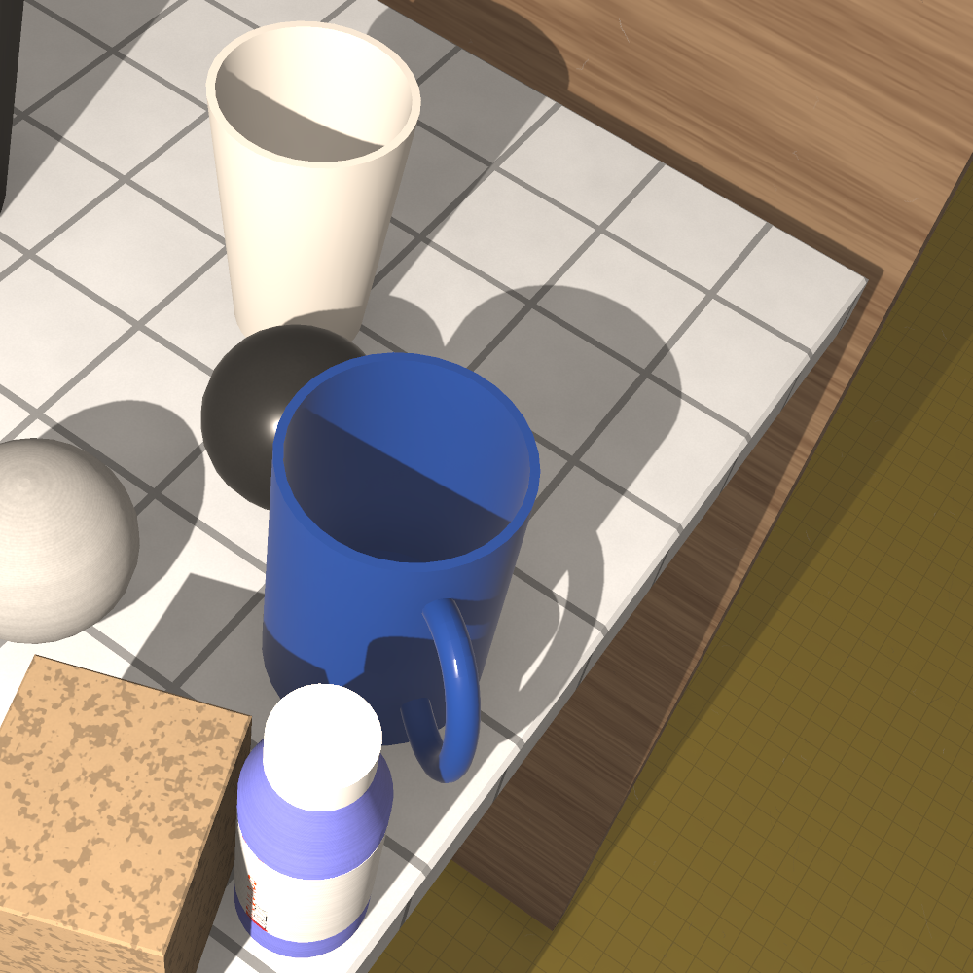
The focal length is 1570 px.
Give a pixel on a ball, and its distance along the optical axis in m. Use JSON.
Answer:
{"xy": [60, 540], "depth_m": 0.480}

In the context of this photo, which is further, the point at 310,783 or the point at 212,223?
the point at 212,223

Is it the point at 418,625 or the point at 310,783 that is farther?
the point at 418,625

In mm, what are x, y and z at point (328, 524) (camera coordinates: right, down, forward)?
(-54, 13, 537)

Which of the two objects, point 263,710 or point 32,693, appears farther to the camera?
point 263,710

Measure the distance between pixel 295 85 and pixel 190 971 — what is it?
12.10 inches

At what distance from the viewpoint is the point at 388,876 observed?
19.59 inches

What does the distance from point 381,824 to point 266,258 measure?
0.22 meters

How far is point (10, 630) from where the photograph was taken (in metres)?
0.49

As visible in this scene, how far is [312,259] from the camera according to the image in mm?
553

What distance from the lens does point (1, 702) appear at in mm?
512

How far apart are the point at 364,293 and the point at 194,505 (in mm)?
103

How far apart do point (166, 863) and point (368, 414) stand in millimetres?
155

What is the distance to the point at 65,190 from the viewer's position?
0.64m

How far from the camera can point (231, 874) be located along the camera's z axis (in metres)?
0.49

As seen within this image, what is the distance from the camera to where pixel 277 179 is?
1.698 ft

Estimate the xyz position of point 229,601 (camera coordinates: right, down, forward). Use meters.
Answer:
(-0.089, 0.040, 0.545)

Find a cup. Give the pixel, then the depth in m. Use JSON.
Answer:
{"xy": [304, 208], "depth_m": 0.529}

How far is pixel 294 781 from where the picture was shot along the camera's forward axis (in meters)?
0.39
